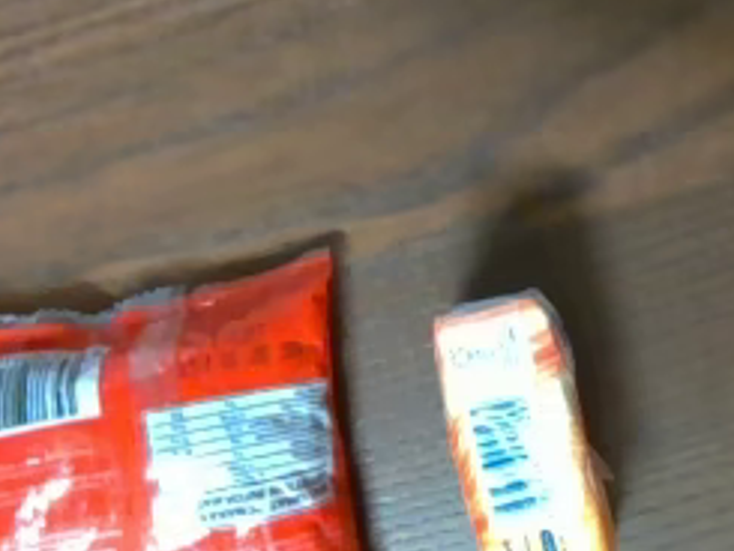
1. How far from the camera would you say point (199, 127) is in centimetres? Say it as you would aloud.
twenty-seven centimetres
2. Could you estimate how far point (295, 166) is from the camera in centimetres? Say it as you would aloud.
twenty-seven centimetres
3. Let me know the depth of point (642, 199). Give it in centimetres. Say it as you would aloud.
twenty-five centimetres
4. For this image, determine the depth of point (4, 217). Give it in centimetres. Say it as you would aloud.
twenty-nine centimetres
5. how far apart point (199, 127) and point (295, 166)
Give it in centimetres. Say it as you would aloud.
three centimetres
6. Judging from the image, how far is point (642, 199) from point (4, 217) in centimetres? Say it as you would aloud.
seventeen centimetres
